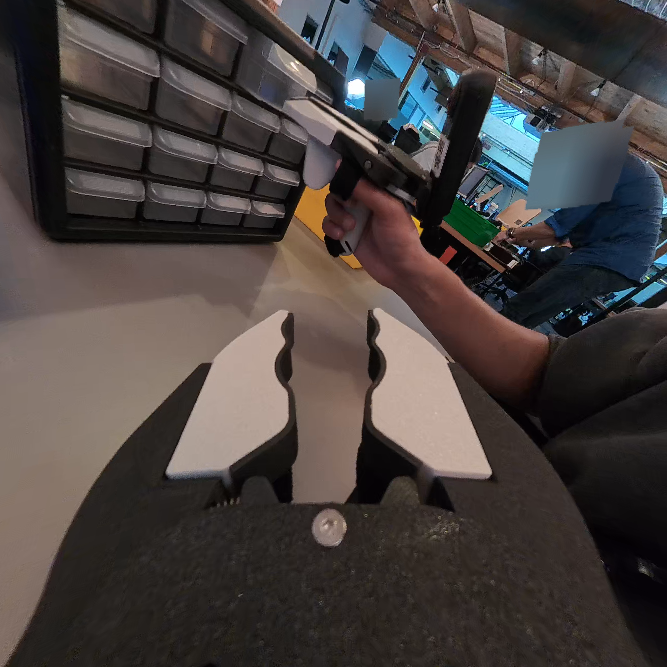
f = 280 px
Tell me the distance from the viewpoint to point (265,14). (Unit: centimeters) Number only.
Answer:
21.5
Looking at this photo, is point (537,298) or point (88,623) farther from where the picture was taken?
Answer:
point (537,298)
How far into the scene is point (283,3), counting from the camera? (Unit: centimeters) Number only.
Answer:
457.3
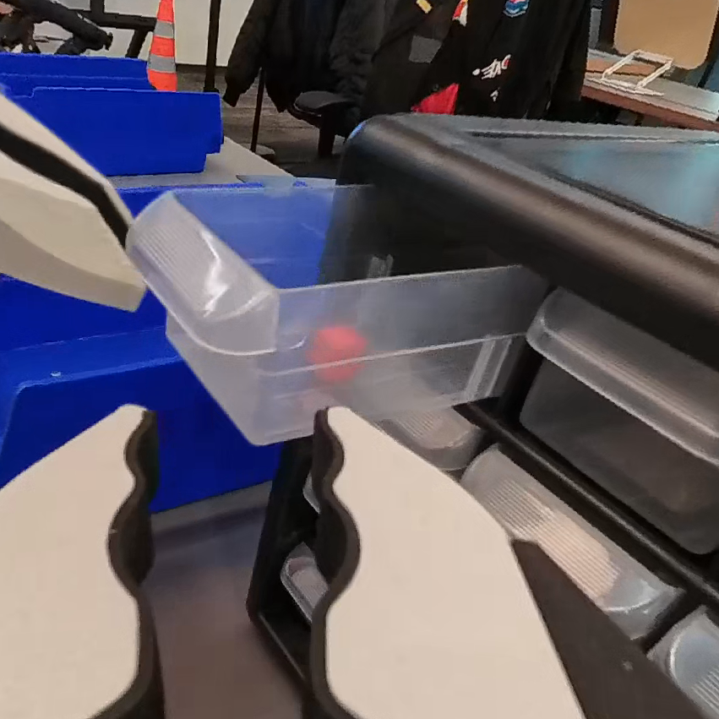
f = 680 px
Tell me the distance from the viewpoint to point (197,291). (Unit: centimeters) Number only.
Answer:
12.5
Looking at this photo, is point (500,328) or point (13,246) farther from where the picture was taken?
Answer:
point (500,328)
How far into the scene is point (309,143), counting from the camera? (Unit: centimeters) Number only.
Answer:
350.1
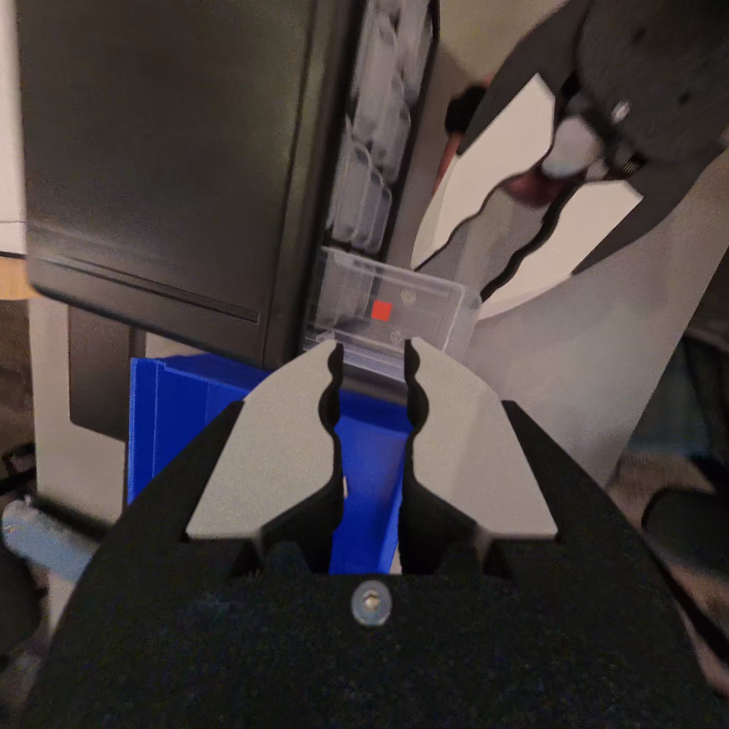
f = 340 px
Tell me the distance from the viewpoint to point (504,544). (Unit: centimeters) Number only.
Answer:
5.9
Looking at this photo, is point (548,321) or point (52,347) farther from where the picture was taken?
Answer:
point (52,347)
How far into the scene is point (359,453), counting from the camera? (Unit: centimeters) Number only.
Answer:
41.4
